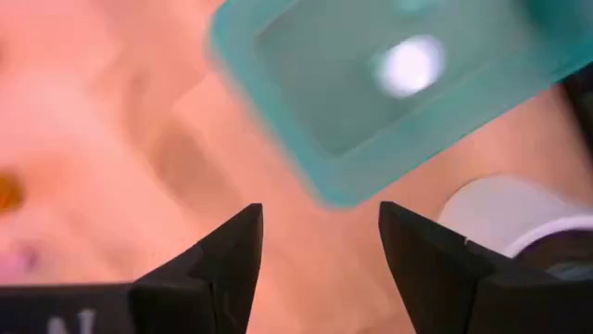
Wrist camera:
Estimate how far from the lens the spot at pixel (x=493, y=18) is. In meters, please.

That's 0.199 meters.

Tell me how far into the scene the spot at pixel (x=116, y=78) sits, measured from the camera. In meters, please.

About 0.215 meters.

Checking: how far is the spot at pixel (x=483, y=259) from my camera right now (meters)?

Maybe 0.065 meters.

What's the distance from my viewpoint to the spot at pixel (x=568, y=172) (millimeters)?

Depth: 230 millimeters.

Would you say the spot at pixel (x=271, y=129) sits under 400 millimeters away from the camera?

yes

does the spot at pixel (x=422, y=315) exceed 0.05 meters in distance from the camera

yes

